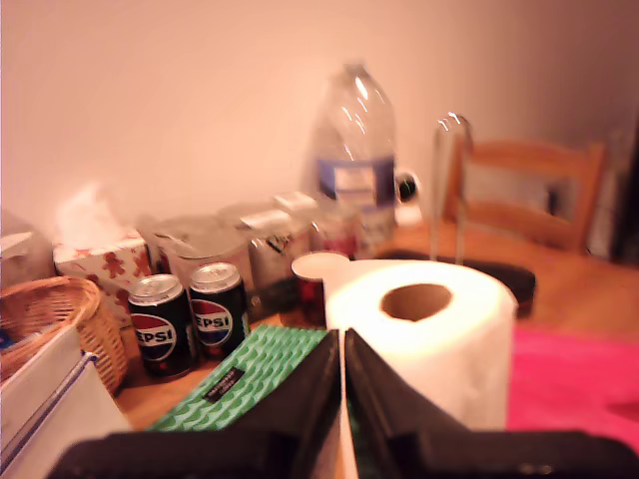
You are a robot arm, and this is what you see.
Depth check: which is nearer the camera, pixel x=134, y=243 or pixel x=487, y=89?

pixel x=134, y=243

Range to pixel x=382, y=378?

about 10.4 cm

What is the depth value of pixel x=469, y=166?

about 105.6 cm

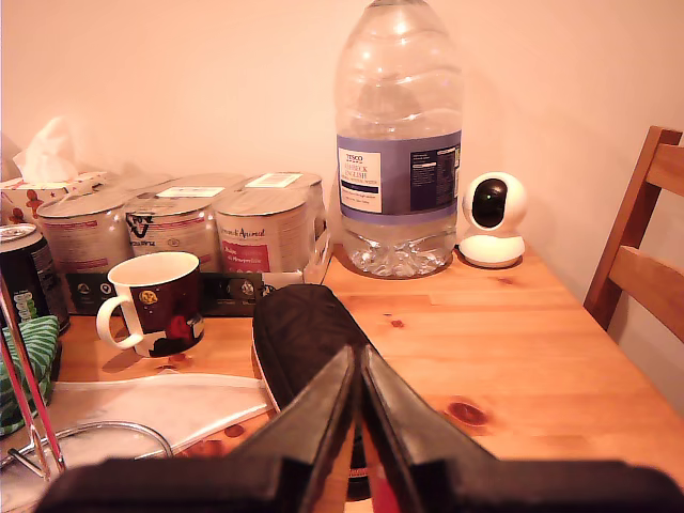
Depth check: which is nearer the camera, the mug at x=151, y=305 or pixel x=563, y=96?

the mug at x=151, y=305

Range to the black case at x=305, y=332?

about 41.0 cm

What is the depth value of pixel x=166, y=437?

about 36.2 cm

